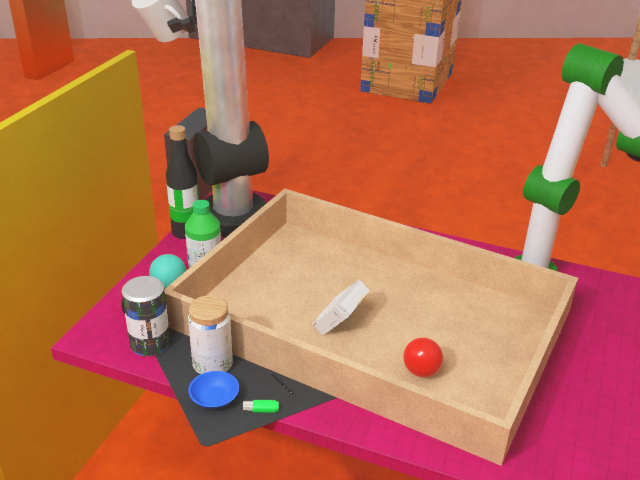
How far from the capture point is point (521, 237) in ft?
8.854

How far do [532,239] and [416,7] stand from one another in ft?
7.512

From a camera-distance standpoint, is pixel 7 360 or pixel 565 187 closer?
pixel 565 187

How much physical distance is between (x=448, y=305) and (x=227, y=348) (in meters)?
0.421

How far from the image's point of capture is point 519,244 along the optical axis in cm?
266.2

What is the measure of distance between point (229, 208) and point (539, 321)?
63.8cm

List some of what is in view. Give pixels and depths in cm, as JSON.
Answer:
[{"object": "ball", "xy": [167, 268], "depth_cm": 135.8}, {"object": "mug", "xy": [160, 17], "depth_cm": 157.6}]

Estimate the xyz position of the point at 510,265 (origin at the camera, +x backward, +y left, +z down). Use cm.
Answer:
(-137.5, -34.4, 4.6)

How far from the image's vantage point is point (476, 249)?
139.9cm

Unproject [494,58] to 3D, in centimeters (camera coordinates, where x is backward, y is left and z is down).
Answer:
(-415.9, -95.3, -99.1)

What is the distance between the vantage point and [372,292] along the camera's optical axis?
4.602 feet

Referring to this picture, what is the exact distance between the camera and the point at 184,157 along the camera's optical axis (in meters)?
1.456

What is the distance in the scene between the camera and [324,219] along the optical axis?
1538mm

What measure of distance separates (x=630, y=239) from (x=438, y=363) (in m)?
1.779

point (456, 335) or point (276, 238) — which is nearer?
point (456, 335)

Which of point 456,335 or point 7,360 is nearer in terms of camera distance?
point 456,335

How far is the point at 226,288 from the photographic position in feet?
4.601

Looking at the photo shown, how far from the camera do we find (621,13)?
440.8 centimetres
